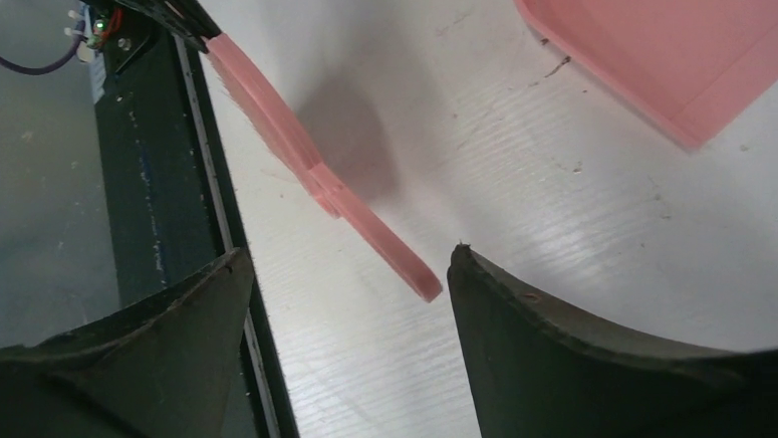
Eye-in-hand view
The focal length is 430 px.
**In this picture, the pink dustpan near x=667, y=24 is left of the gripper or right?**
right

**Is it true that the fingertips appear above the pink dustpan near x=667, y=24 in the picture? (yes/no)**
no

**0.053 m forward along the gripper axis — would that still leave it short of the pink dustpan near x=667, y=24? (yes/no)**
yes

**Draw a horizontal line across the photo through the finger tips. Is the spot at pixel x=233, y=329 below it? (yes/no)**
yes

